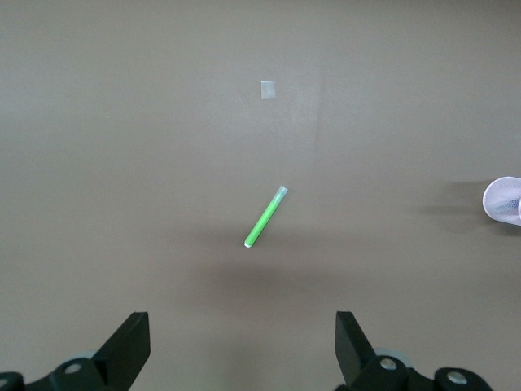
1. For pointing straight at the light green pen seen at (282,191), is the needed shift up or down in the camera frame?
up
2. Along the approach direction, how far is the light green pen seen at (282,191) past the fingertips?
~417 millimeters
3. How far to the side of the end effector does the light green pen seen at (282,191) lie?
right by 46 millimeters
